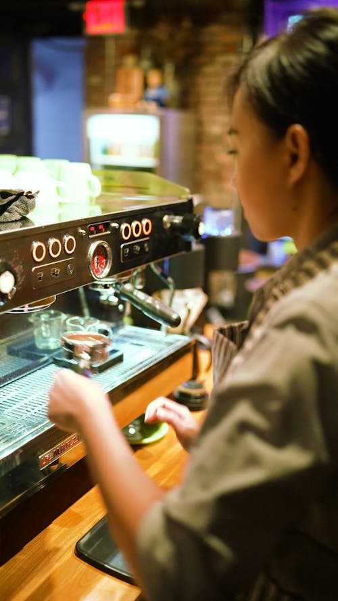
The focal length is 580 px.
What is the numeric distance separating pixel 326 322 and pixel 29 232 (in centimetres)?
52

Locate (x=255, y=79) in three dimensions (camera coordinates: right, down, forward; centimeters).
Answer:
(9, -24, 62)

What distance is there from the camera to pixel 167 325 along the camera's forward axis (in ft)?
4.04

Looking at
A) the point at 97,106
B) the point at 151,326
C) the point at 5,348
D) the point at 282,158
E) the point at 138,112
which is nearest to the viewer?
the point at 282,158

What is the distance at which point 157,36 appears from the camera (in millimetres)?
4891

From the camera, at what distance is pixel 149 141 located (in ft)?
15.9

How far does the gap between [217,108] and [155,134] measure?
0.76 m

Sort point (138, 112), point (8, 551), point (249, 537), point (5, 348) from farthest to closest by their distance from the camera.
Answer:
1. point (138, 112)
2. point (5, 348)
3. point (8, 551)
4. point (249, 537)

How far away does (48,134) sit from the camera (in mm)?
6766

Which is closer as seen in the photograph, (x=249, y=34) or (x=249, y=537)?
(x=249, y=537)

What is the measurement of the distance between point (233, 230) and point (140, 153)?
3.13m

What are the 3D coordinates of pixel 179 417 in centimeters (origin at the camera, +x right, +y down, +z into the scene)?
(2, 18, 92)

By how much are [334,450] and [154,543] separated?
191 millimetres

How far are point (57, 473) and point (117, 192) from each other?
2.57 ft

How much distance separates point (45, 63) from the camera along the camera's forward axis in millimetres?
6480

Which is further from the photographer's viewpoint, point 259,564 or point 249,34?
point 249,34

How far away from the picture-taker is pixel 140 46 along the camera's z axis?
522 centimetres

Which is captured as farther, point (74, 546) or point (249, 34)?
point (249, 34)

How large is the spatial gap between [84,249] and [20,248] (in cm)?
16

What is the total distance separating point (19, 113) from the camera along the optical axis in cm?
601

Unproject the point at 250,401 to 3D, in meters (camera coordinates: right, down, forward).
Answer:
(0.08, 0.09, 0.53)

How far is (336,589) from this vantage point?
64cm

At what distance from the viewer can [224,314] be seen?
493 cm
